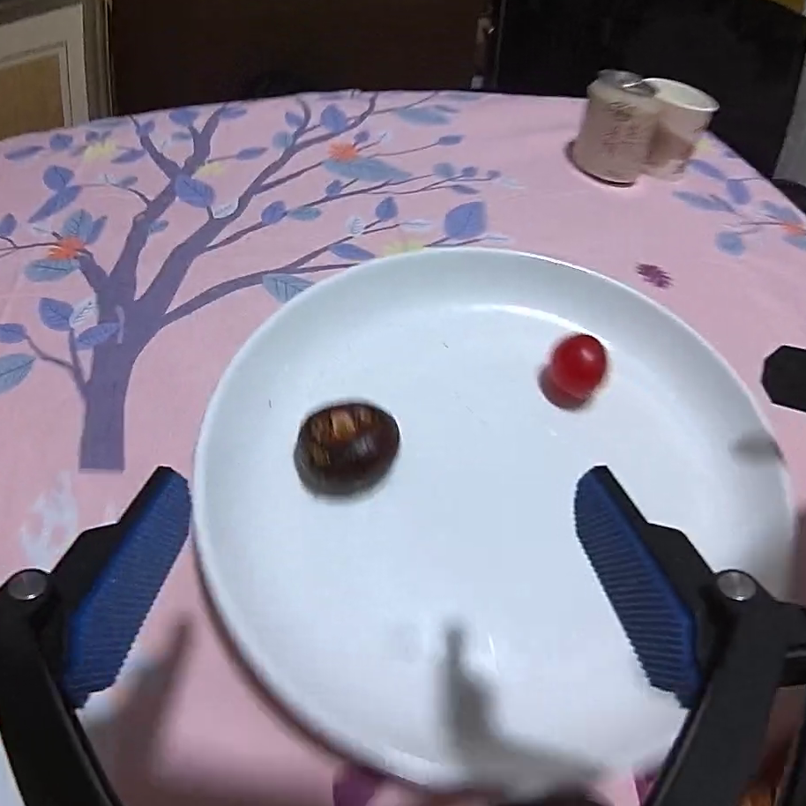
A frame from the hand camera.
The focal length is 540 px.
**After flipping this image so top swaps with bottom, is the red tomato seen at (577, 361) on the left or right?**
right

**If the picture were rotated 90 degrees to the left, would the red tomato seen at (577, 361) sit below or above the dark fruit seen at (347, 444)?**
above

